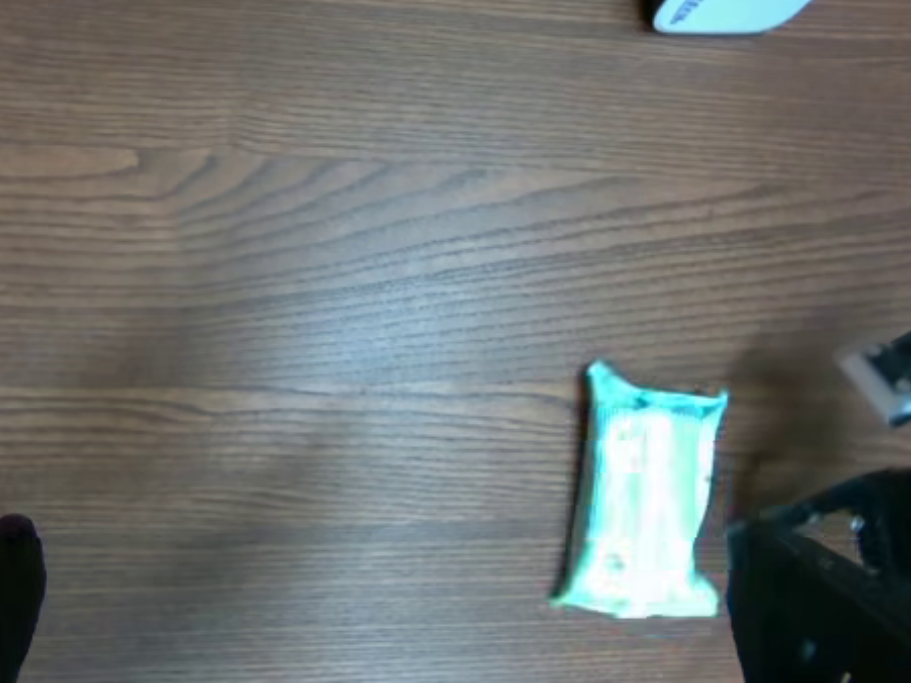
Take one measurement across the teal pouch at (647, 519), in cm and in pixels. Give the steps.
True span ~ 12.2 cm
Edges: (632, 617), (668, 393)
Apparent span = sqrt((668 - 632)**2 + (617 - 393)**2) = 227 px
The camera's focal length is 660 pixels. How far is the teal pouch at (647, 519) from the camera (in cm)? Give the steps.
Distance = focal length * true span / apparent span = 660 * 12.2 / 227 = 35.5 cm
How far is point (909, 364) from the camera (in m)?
0.284
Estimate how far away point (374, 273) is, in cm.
34.9
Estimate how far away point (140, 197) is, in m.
0.335
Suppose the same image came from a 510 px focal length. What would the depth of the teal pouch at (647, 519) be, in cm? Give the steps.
Distance = focal length * true span / apparent span = 510 * 12.2 / 227 = 27.4 cm
